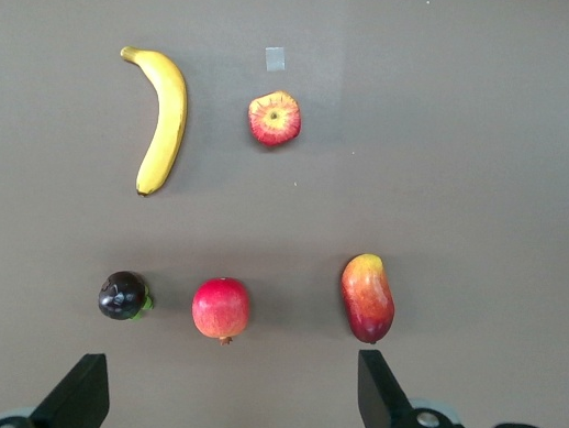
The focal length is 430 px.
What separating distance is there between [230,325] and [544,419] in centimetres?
50.8

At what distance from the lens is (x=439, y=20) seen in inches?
22.29

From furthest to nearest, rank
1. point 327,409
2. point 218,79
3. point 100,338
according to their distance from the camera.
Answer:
point 327,409
point 100,338
point 218,79

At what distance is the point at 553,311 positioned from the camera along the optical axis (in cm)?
64.3

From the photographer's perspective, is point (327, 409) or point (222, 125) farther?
point (327, 409)

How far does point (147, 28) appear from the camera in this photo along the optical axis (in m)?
0.537

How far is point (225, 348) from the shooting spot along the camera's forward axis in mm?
611

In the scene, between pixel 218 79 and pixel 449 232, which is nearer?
pixel 218 79

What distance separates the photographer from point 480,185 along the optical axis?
23.81 inches

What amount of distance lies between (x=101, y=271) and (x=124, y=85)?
25.5 centimetres

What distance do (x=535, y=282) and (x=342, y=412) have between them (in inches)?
13.33

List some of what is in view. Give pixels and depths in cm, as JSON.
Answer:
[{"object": "yellow banana", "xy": [164, 118], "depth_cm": 52.5}, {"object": "red pomegranate", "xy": [221, 308], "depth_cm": 53.4}, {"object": "red-yellow mango", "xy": [369, 297], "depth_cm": 56.4}, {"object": "red apple", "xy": [275, 118], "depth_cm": 51.0}, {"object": "small dark purple fruit", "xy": [123, 295], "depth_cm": 53.7}]

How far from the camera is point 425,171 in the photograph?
59.5 cm

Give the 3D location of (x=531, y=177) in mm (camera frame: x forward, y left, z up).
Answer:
(609, -344, 51)

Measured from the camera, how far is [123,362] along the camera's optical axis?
602mm

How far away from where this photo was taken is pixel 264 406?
63.0 centimetres

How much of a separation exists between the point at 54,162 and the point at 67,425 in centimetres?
51.7

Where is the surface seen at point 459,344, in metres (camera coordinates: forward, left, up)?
(0.639, -0.255, -0.191)
